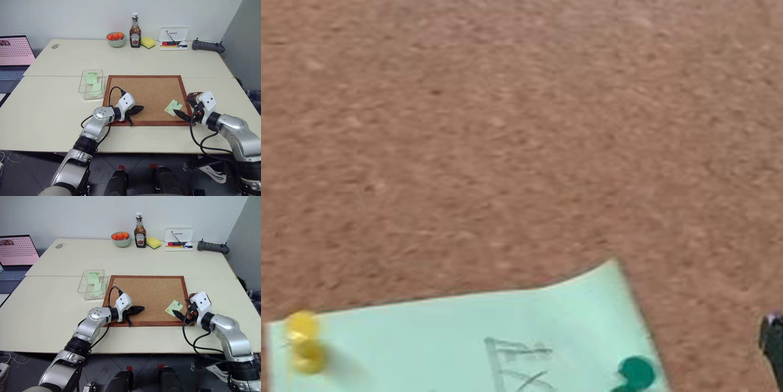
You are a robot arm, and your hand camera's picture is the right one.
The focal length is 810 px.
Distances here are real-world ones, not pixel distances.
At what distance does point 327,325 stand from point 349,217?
1.20 inches

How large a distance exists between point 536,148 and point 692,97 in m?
0.048

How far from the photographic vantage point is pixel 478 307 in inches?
6.54

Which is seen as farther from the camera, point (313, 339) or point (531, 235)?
point (531, 235)

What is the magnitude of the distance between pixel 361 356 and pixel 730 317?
0.255 ft

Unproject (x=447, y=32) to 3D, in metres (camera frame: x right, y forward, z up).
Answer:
(-0.022, 0.232, 0.046)

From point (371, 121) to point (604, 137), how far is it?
5.9 cm

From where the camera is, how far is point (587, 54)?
0.232 metres

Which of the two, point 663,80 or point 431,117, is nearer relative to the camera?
point 431,117

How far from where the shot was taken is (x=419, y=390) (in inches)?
5.94

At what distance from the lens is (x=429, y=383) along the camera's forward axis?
15.2 centimetres

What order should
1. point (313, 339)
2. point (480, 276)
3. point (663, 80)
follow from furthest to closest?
point (663, 80), point (480, 276), point (313, 339)

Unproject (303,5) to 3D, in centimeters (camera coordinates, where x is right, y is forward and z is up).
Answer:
(-6.4, 23.4, 5.6)

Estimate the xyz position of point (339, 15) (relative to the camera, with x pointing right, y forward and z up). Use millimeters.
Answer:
(-53, 232, 52)

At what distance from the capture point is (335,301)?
0.536 ft

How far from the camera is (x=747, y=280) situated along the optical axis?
0.182 m

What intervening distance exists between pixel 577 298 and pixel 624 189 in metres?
0.037

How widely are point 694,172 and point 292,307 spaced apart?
102mm

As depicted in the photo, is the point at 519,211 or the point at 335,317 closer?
the point at 335,317

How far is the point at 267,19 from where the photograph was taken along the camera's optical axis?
22.8 cm

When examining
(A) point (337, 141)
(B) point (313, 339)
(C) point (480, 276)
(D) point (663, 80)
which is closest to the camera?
(B) point (313, 339)

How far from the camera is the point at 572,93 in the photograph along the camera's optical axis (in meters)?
0.220

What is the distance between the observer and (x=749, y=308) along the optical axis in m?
0.176
